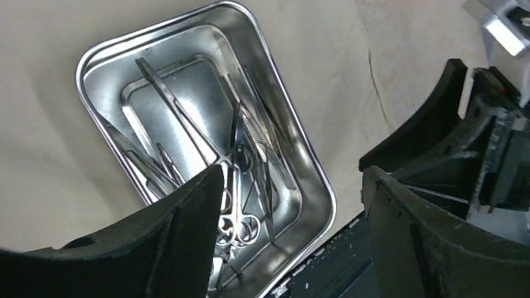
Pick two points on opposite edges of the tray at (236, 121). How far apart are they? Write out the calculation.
Physical size ≈ 23.7 cm
Edges: (148, 27), (294, 266)
Size in the image = √((294 - 148)² + (266 - 27)²) = 280 px
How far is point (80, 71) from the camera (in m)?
0.237
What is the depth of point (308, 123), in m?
0.408
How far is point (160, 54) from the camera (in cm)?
30.9
